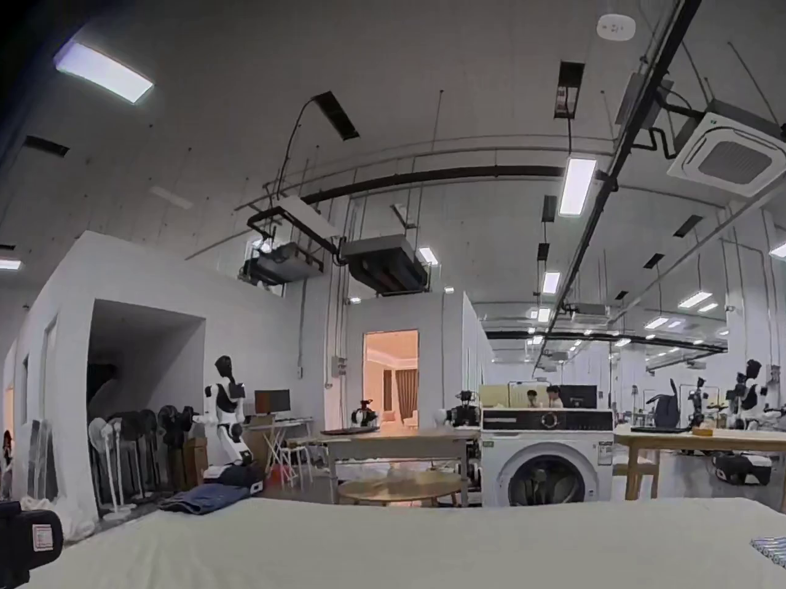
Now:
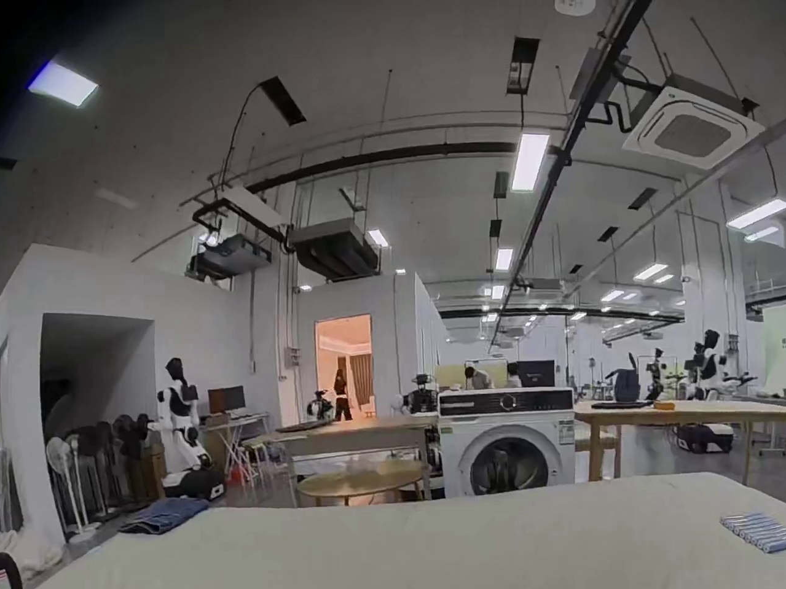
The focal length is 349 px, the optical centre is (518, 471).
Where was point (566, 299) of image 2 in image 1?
[611, 325]
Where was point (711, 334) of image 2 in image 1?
[753, 364]
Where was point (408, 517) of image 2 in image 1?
[444, 520]
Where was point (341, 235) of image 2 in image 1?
[393, 251]
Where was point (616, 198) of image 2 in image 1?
[661, 224]
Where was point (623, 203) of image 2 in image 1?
[668, 230]
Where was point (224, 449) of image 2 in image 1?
[266, 449]
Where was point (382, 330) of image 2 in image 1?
[429, 346]
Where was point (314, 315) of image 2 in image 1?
[363, 327]
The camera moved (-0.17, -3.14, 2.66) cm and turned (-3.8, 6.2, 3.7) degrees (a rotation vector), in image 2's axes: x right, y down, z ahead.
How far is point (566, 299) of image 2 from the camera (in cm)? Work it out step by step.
Same point in image 1: (611, 325)
Lens distortion: too large to triangulate
Estimated depth ≈ 812.2 cm
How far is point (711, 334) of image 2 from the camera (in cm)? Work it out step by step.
Same point in image 1: (753, 364)
Lens distortion: too large to triangulate
Estimated depth ≈ 379.4 cm
